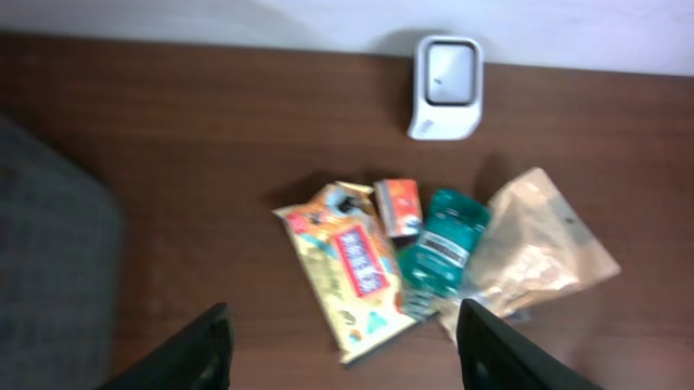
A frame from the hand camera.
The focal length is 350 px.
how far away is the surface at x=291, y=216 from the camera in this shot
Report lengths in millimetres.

446 millimetres

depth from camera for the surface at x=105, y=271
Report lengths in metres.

0.411 metres

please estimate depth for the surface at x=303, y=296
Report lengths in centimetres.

46.3 centimetres

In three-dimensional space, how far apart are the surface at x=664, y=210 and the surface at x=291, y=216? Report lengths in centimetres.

56.3 centimetres

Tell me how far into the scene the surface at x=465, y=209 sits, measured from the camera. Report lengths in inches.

18.7 inches

